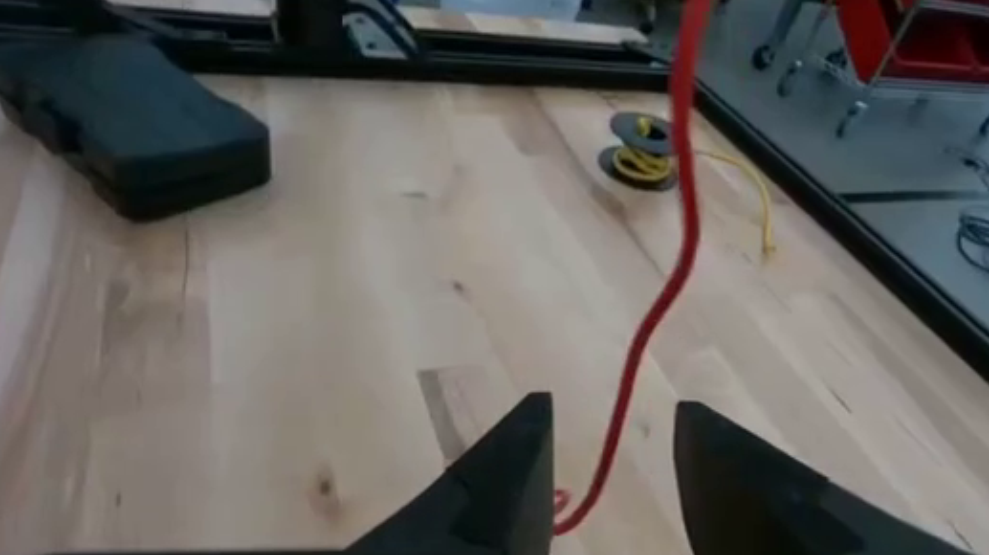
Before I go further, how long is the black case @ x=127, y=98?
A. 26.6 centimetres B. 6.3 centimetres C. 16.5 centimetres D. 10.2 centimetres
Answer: C
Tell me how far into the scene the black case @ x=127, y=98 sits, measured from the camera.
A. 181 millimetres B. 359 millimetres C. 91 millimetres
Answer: B
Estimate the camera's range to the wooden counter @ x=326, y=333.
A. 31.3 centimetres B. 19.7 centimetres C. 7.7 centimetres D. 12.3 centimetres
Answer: A
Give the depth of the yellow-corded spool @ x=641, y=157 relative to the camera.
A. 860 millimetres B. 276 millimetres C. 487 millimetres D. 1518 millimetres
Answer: C
